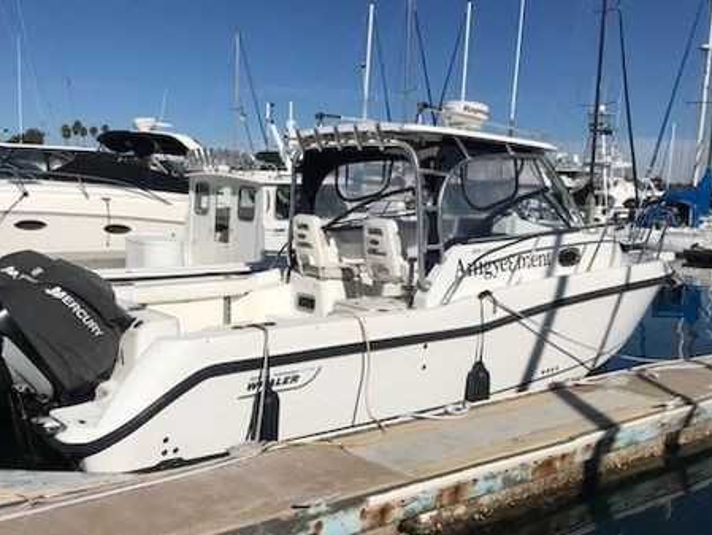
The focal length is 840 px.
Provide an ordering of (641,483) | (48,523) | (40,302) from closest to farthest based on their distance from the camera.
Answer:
(48,523) < (40,302) < (641,483)

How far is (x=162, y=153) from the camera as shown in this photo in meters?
15.6

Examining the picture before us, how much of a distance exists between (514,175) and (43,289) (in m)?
4.19

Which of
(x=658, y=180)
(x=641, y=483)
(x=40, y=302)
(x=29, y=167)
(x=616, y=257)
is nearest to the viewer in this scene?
(x=40, y=302)

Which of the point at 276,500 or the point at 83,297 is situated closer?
the point at 276,500

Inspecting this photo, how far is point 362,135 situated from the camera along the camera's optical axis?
22.5ft

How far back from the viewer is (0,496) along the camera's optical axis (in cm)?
379

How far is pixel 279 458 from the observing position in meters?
4.55

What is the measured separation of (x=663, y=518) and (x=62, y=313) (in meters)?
4.07

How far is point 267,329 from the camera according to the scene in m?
5.06

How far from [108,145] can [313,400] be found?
463 inches

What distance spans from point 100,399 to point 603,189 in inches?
1113

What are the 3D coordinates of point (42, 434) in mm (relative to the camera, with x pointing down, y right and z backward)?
(946, -1783, -4665)

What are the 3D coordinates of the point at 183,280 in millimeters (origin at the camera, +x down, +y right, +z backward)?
(114, -1560, -7483)

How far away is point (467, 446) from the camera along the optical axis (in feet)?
16.6

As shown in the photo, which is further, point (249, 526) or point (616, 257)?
point (616, 257)

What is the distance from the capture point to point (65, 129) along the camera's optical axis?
212ft

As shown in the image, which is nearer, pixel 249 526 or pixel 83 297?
pixel 249 526

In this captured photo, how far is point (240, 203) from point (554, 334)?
4.52m

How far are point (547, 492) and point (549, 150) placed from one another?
11.2ft

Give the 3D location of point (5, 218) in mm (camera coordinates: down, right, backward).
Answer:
(-734, -5224, -12219)

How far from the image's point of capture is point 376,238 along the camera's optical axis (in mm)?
6625

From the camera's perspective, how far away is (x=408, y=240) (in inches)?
285
